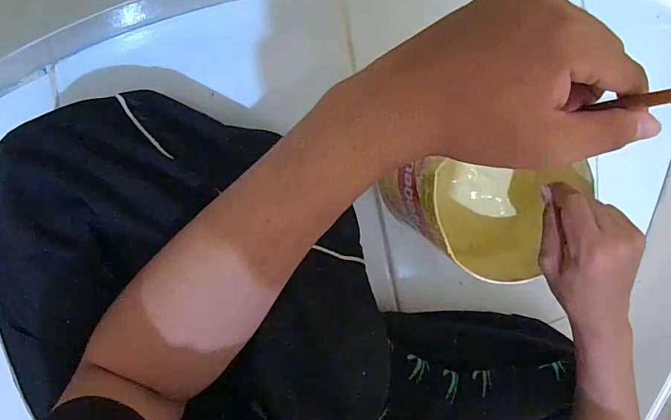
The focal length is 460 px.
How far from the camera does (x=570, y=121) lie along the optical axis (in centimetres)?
17.5

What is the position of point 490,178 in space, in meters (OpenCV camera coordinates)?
(0.158, -0.035, 0.451)

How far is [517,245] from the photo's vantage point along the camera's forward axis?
45.4cm

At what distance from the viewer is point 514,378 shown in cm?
41.5

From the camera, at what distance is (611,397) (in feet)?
1.03

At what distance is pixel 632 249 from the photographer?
11.32 inches

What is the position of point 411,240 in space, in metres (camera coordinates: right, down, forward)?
(0.083, 0.034, 0.500)

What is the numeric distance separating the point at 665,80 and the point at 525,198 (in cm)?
33.6

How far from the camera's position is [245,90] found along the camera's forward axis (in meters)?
0.43

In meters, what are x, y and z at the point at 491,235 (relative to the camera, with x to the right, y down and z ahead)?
(0.160, 0.025, 0.454)

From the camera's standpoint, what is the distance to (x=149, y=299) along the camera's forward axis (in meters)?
0.24

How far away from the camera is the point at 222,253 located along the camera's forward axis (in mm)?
224

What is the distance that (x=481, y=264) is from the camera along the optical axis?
0.46 metres
